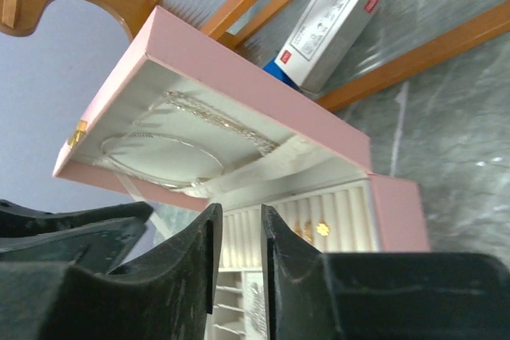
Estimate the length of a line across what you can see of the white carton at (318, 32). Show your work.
Actual size ≈ 6.1 cm
Endpoints: (299, 19), (347, 52)
Size in pixels = √((347 − 299)² + (52 − 19)²) = 58 px
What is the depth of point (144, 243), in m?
0.70
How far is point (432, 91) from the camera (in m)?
0.28
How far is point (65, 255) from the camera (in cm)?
19.6
